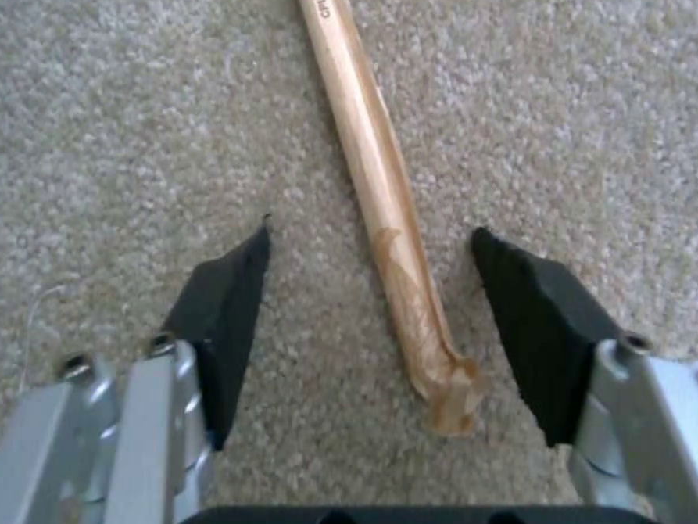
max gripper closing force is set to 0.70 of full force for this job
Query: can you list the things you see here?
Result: there's a wooden stick-like object, a carpet, and two gripper fingers with black tips and grey metal parts.
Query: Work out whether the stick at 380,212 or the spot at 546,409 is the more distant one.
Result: The stick at 380,212.
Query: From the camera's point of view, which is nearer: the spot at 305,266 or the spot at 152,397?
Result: The spot at 152,397.
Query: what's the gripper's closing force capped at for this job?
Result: it's capped at 0.70 of full force.
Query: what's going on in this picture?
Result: a gripper's open fingers are on either side of a light wooden stick-like object lying on beige carpet.
